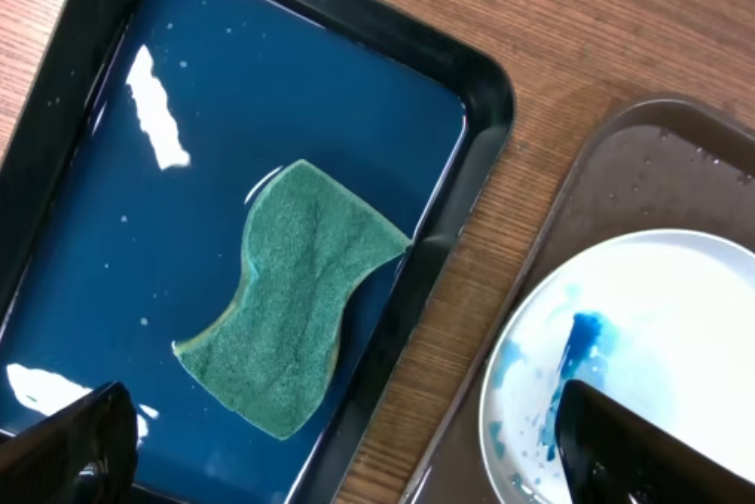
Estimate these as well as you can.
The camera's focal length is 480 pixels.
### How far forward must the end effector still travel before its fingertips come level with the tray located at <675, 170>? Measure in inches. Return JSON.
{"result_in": 6.9}

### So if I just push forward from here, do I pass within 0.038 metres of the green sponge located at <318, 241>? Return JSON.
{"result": true}

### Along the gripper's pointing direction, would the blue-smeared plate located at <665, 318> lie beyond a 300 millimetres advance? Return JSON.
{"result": false}

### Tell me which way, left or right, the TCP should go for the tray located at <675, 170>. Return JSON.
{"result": "right"}

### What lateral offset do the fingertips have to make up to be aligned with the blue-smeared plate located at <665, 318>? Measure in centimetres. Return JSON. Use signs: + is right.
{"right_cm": 17.3}

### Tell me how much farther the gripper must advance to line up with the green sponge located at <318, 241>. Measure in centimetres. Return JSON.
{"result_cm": 12.2}

